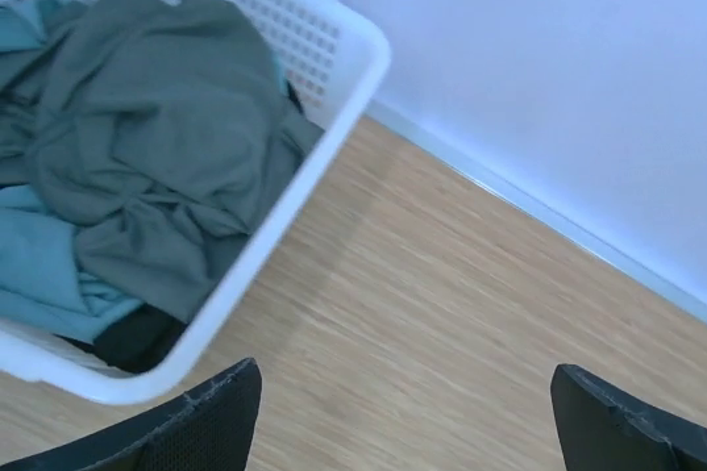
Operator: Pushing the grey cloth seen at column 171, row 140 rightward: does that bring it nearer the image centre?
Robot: yes
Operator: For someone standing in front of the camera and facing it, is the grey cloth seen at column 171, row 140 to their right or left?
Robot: right
